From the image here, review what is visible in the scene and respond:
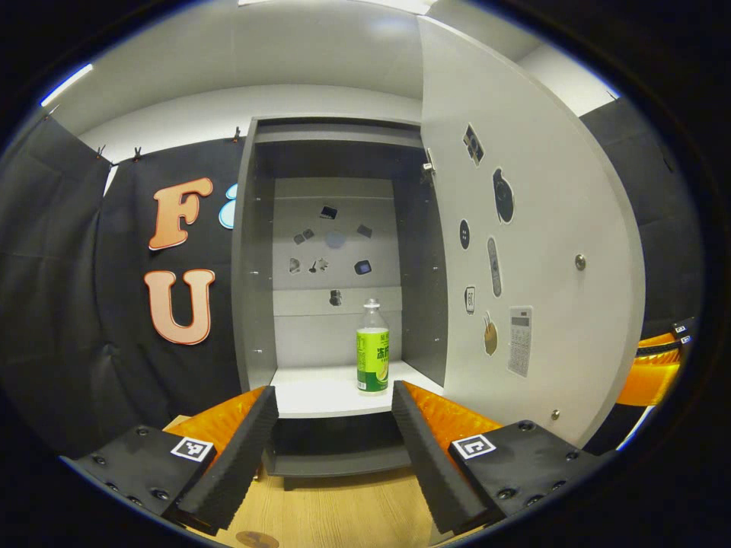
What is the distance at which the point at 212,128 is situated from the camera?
813mm

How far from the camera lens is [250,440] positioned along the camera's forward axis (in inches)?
3.06

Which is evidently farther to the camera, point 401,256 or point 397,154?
point 401,256

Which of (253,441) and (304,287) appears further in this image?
(304,287)

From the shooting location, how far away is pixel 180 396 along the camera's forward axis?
638mm

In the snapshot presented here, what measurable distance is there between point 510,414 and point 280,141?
62.2 centimetres

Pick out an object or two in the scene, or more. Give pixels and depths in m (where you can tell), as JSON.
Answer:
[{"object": "wooden table", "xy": [334, 510]}, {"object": "green label", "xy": [372, 347], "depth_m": 0.415}, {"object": "brown round coaster", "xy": [256, 540]}, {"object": "white shelf", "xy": [311, 396], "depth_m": 0.411}, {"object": "grey cabinet", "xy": [258, 251]}]

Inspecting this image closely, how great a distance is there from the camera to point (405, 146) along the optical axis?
451 millimetres

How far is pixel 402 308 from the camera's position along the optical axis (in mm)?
662

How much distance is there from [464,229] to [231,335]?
2.450 ft

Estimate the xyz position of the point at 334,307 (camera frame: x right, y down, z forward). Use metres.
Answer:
(-0.081, 0.102, 0.636)

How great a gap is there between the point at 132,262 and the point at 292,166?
76.0cm

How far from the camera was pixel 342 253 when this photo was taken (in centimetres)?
66.5

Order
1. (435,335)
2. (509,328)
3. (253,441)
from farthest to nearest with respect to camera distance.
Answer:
1. (435,335)
2. (509,328)
3. (253,441)

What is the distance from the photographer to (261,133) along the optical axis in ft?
1.241

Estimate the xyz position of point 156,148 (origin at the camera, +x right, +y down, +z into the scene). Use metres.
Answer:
(-1.003, -0.736, 0.707)

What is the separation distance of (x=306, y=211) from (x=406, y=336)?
0.483 meters

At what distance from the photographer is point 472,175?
0.304 m
